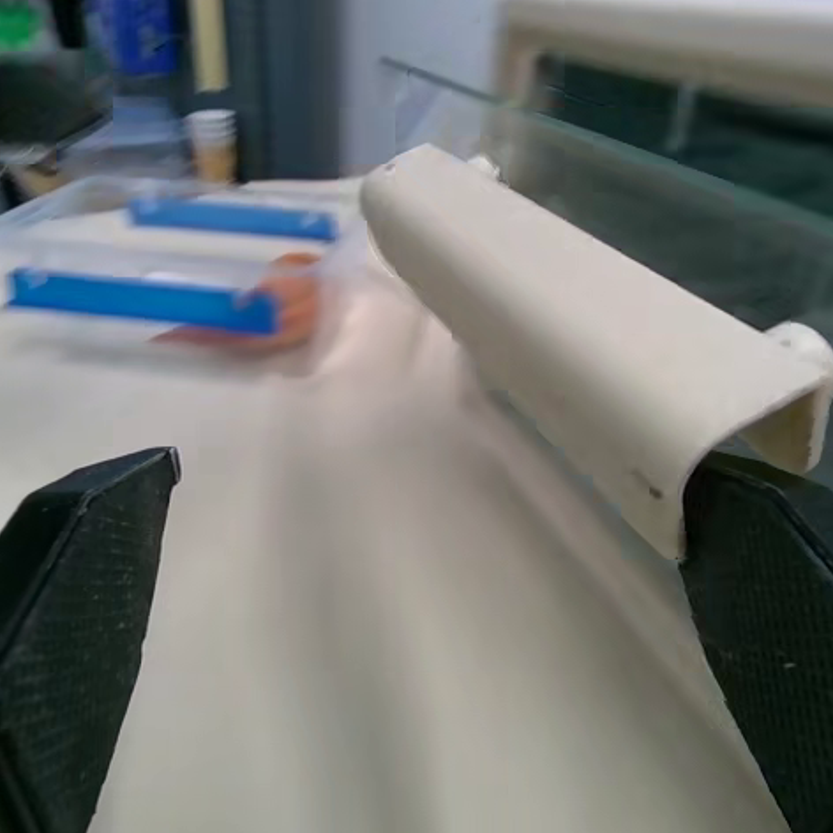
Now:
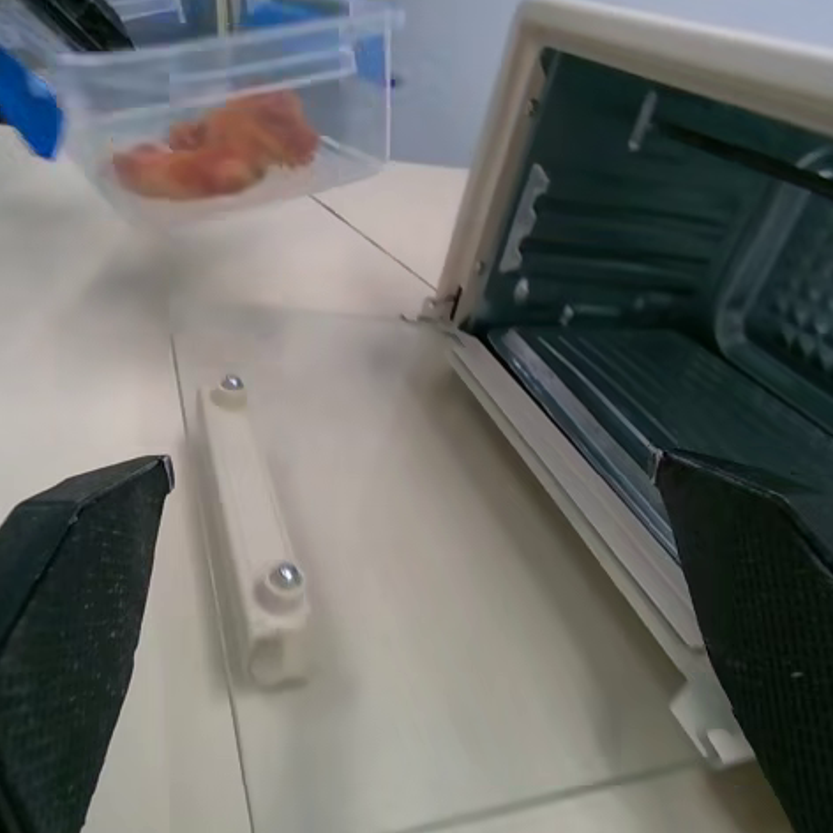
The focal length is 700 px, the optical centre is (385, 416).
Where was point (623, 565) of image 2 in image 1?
hidden
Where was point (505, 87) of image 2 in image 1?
[505, 108]
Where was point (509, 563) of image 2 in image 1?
[600, 733]
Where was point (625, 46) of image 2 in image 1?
[653, 41]
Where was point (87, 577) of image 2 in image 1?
on the gripper
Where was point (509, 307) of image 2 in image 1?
hidden
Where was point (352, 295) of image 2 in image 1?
[376, 357]
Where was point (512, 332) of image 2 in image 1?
hidden
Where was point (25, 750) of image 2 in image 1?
on the gripper
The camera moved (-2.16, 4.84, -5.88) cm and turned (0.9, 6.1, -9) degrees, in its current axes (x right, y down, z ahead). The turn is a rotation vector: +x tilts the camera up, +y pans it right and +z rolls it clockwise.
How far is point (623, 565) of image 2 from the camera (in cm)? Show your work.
Match in image 1: hidden, so can't triangulate
Estimated depth ≈ 24.2 cm
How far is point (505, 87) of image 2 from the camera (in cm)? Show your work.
Match in image 1: (505, 108)
Lens distortion: small
Without the rotation = (505, 108) rotated by (-0.9, -6.1, 9) degrees = (474, 142)
Shift in y = 142 - 87 = 55 px
Pixels from centre = 142 - 416 = -274 px
Depth = (focal length · move down - pixels from centre · move ahead) / shift = (700 · 4.84 - (-274) · (-5.88)) / 55 = (3388 - 1611.12) / 55 = 1776.88 / 55 = 32.3 cm
